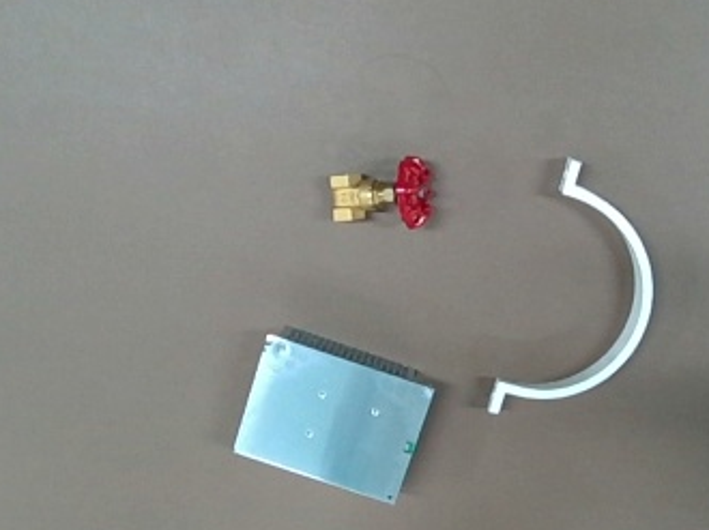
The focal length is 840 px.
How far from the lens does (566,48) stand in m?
0.601

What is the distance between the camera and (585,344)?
2.074ft

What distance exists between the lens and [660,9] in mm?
590

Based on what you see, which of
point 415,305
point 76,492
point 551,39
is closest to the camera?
point 551,39

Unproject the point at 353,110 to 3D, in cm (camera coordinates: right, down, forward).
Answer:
(0.0, -11.5, 62.5)

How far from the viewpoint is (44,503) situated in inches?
27.64

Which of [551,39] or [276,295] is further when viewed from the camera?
[276,295]

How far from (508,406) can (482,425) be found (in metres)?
0.026

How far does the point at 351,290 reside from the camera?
646 millimetres

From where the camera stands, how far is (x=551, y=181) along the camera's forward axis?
617 mm

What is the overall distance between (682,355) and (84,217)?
47.4cm

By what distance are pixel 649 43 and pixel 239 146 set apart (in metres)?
0.312

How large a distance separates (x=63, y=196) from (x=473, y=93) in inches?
12.80

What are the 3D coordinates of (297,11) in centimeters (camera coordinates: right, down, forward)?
(-4.1, -18.6, 61.9)

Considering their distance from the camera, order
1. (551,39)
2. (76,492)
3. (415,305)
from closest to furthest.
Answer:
(551,39) < (415,305) < (76,492)

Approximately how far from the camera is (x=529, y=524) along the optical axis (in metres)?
0.659

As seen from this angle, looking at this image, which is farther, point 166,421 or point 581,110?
point 166,421

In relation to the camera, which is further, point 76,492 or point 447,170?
point 76,492

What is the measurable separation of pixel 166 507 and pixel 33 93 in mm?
346

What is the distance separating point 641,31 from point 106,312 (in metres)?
0.460

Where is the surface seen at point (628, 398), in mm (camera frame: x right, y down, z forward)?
(214, 104, 635)

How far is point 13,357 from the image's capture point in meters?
0.685

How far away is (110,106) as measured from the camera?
645 mm
